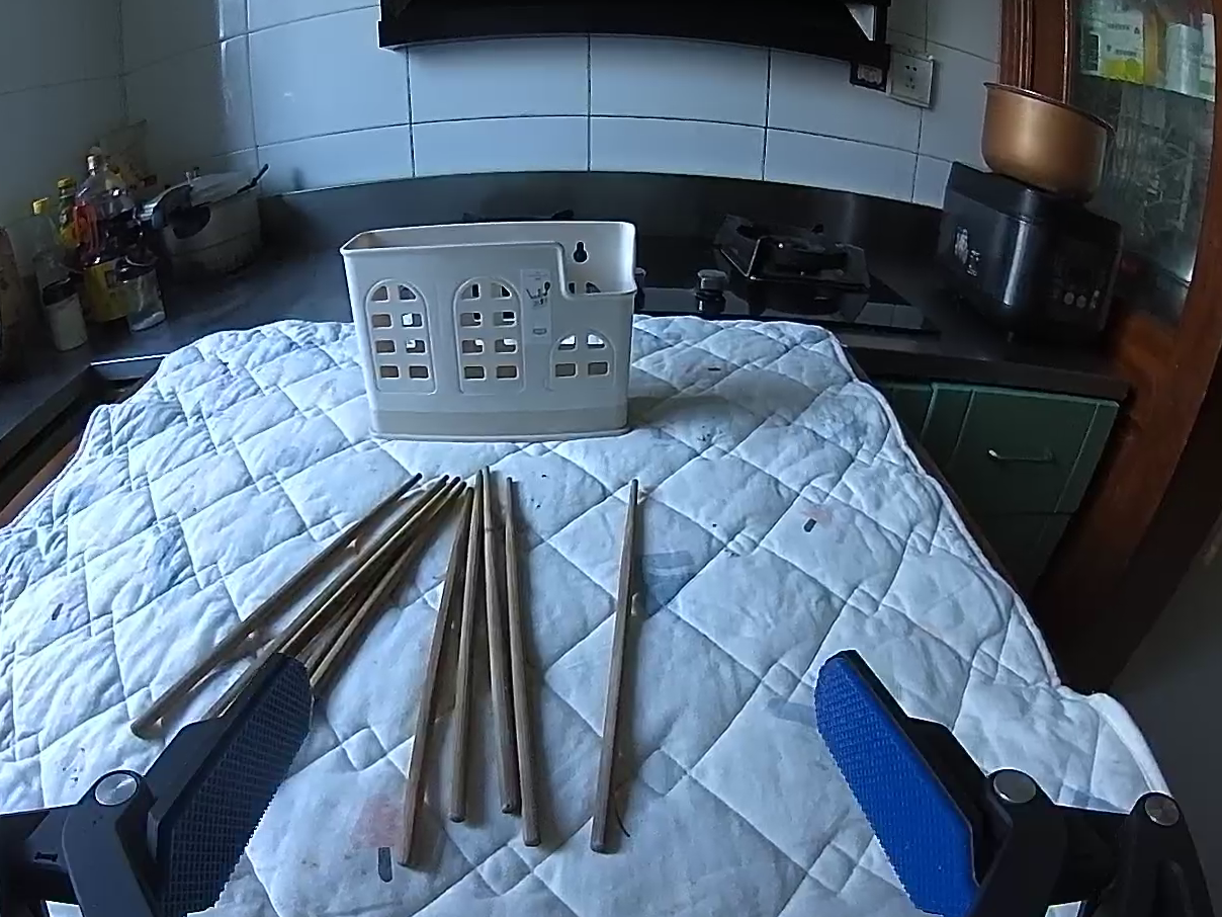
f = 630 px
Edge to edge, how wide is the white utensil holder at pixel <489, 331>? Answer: Around 186 millimetres, I'd say.
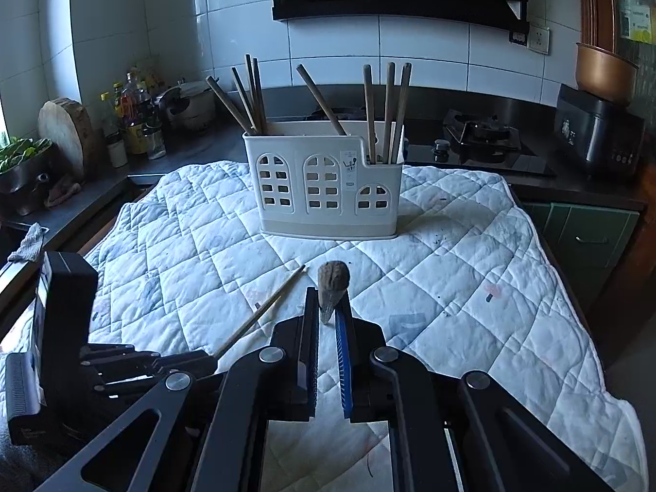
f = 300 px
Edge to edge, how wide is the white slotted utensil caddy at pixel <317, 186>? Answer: Around 186 millimetres, I'd say.
